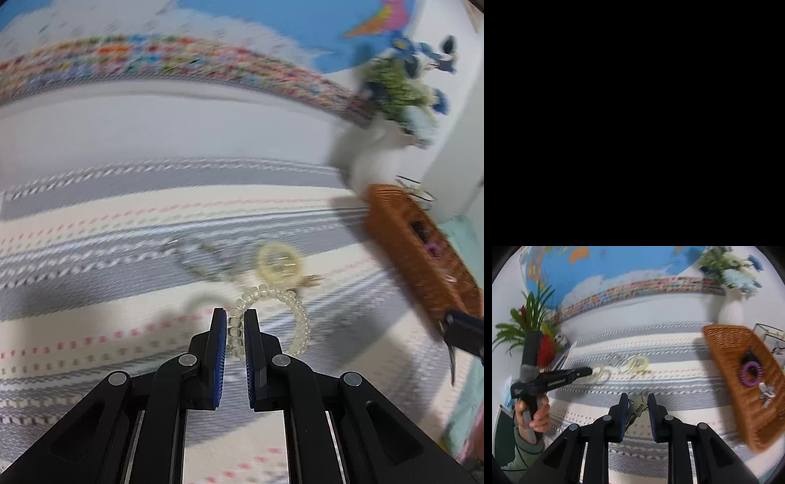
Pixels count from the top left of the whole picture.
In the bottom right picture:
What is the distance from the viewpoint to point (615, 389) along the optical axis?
25.0 centimetres

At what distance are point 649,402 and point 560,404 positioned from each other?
0.931 ft

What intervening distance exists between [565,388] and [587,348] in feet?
0.61

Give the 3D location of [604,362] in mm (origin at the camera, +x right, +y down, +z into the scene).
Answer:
(-100, -15, 328)

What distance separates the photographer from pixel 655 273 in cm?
25.8

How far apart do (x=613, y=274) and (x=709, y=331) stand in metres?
0.34

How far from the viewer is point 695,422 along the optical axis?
0.516 feet

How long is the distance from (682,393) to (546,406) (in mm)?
273

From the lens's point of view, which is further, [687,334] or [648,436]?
[687,334]

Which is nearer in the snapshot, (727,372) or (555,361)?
(727,372)

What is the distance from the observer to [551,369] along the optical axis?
340 mm

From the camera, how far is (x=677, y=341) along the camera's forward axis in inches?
12.31

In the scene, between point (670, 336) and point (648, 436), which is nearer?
point (648, 436)

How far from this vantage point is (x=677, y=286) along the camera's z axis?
277 mm

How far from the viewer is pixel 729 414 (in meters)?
0.14

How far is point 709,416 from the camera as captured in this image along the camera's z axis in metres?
0.15

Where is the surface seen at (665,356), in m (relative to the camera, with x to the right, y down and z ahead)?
(0.071, -0.029, 0.284)
